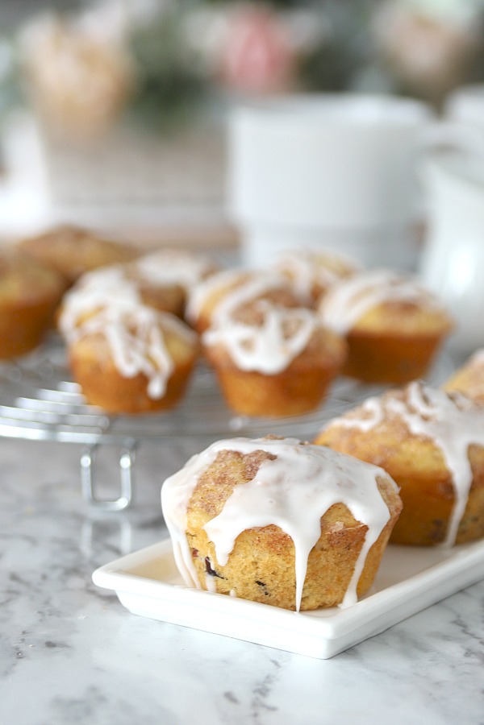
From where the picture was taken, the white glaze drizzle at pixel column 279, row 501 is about 474 mm away.
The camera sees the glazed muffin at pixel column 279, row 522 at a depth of 469 mm.
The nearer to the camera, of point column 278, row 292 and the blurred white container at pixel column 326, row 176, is point column 278, row 292.
